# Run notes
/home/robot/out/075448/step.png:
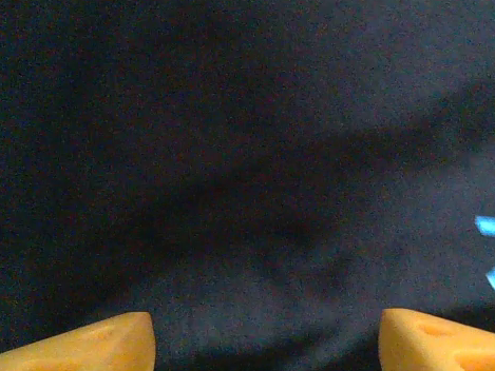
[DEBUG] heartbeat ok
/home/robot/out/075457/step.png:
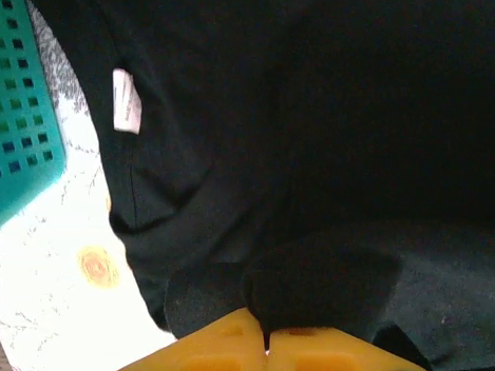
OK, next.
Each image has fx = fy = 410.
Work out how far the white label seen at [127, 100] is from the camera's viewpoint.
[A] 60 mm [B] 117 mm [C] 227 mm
C
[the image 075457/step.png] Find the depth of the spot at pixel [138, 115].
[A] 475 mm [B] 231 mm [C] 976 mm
B
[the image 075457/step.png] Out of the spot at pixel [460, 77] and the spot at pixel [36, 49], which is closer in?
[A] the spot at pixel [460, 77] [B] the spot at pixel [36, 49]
A
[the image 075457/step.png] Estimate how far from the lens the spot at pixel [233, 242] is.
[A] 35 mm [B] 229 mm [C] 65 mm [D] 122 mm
B
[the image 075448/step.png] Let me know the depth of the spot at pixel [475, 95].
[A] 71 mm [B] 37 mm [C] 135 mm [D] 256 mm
C
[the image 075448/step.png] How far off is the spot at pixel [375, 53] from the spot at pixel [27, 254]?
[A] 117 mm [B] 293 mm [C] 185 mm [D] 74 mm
A
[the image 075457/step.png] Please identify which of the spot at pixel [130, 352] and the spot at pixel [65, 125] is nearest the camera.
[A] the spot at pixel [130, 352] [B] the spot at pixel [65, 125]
B
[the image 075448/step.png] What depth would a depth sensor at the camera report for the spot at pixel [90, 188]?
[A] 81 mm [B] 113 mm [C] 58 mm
B
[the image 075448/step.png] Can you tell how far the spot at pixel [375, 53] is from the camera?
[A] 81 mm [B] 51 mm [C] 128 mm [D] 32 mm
C
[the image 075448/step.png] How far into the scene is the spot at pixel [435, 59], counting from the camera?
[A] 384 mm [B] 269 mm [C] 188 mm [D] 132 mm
D
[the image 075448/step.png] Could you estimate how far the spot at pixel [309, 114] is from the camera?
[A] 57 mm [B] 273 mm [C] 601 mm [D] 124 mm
D
